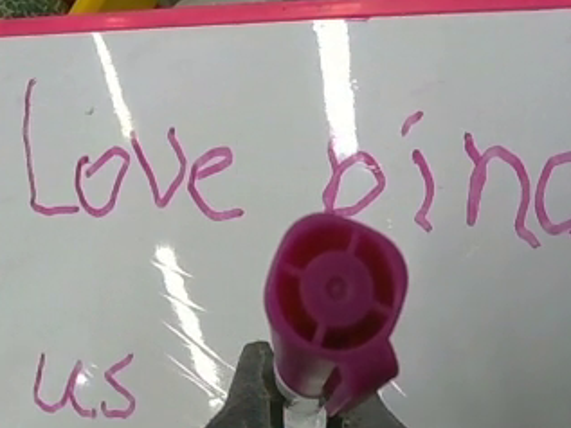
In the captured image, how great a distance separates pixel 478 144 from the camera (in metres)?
0.183

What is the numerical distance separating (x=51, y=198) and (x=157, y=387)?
7.7cm

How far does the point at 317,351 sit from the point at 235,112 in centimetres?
15.7

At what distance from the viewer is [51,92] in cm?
25.0

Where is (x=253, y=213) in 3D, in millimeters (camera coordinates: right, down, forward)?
(-10, 0, 216)

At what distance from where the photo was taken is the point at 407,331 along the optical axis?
7.68 inches

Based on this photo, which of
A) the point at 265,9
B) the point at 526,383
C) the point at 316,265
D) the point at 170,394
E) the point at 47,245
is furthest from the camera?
the point at 47,245

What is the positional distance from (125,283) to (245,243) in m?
0.050

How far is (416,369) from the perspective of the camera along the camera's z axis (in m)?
0.194

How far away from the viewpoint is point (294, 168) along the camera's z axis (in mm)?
209

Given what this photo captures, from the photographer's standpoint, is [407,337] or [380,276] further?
[407,337]

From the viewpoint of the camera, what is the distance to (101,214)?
24.4cm

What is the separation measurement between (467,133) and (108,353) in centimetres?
14.4

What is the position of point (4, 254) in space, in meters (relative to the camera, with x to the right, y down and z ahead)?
(-0.105, 0.015, 0.267)

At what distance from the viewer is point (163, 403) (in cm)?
23.7

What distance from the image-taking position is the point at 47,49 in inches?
9.82

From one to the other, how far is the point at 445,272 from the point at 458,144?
0.112ft

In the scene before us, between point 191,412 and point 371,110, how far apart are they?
0.115 metres

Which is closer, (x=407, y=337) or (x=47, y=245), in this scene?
(x=407, y=337)

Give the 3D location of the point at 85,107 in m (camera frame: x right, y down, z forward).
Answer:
(-0.067, -0.036, 0.244)

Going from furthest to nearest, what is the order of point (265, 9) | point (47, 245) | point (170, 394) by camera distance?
point (47, 245)
point (170, 394)
point (265, 9)

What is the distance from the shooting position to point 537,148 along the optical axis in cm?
17.6

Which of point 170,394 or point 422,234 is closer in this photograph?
point 422,234
